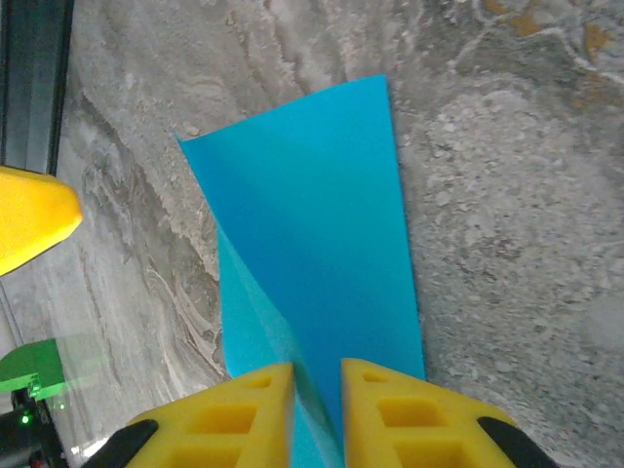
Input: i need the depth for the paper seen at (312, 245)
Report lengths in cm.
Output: 12.5 centimeters.
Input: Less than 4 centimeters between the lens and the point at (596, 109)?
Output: No.
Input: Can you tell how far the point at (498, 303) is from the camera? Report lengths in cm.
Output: 9.6 centimeters.
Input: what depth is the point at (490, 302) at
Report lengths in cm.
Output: 9.7 centimeters.
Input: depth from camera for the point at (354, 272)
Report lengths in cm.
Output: 11.7 centimeters.
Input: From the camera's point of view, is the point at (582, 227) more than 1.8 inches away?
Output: Yes.
